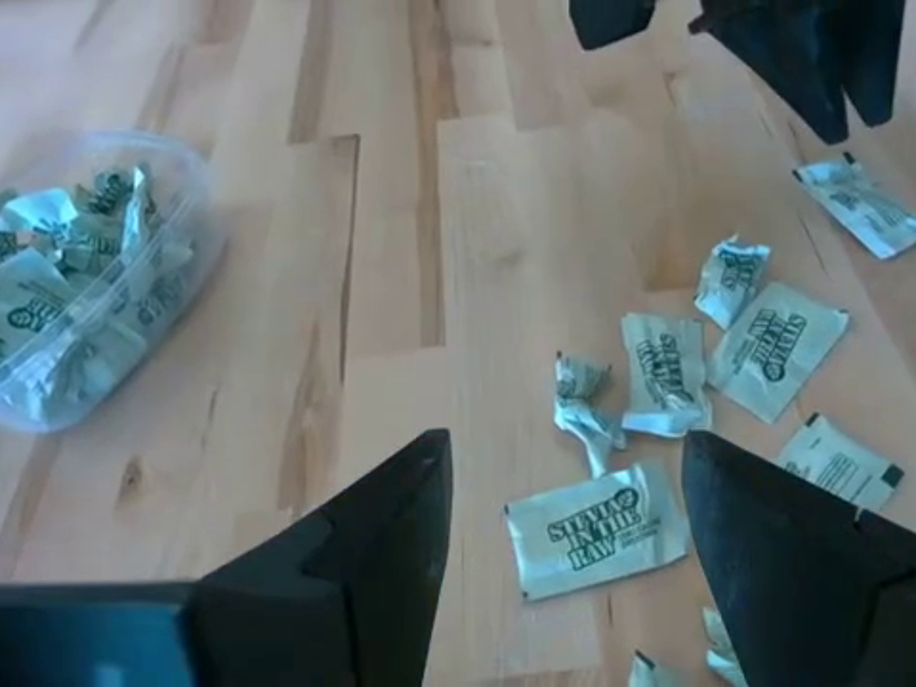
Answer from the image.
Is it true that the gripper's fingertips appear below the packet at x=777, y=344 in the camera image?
Yes.

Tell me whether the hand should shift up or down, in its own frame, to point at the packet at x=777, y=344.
Down.

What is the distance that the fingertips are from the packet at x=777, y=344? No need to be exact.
Around 6 inches.

